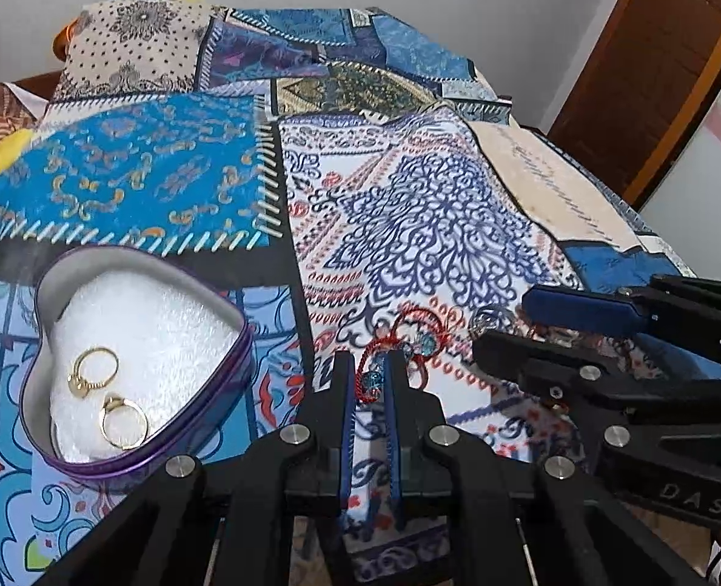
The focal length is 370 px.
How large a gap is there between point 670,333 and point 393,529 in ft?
0.432

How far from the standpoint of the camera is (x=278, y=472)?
69 mm

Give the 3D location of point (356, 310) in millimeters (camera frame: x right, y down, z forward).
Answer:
(-2, 7, 154)

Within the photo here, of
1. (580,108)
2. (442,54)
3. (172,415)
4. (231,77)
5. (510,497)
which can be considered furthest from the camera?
(580,108)

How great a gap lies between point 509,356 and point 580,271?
11.5 centimetres

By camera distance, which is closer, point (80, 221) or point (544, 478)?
point (544, 478)

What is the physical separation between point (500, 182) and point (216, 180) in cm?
20.0

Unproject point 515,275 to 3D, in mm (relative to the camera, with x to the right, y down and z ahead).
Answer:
(79, -8, 178)

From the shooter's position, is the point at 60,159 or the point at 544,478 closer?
the point at 544,478

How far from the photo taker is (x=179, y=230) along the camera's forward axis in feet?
0.653

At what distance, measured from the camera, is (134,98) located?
36.9 centimetres

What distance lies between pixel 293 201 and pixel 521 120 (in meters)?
2.226

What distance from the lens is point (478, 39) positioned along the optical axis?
141.3 cm

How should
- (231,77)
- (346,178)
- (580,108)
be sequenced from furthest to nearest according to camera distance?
(580,108) > (231,77) > (346,178)

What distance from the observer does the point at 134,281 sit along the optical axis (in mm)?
147

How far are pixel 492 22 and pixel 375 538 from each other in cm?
192.7

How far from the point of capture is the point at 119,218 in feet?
0.615

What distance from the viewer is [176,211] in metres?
0.205

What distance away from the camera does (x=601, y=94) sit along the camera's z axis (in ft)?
4.953

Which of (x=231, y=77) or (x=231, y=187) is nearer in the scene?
(x=231, y=187)

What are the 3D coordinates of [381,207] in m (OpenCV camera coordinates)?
(0.012, -0.051, 0.217)

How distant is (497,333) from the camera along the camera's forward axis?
130 mm

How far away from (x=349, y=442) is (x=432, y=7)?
1.718 metres
